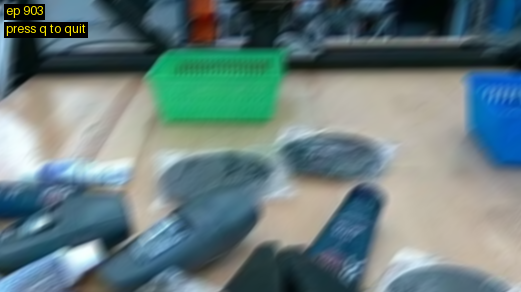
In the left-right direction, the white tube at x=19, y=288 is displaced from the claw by 13.9cm to the left.
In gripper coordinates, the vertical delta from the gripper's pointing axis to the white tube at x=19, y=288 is 10.6cm down.
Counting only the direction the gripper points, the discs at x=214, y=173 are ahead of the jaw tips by 30.6cm.
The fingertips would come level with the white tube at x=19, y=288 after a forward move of 15.3cm.
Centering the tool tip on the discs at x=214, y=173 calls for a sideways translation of 2.5cm to the left.
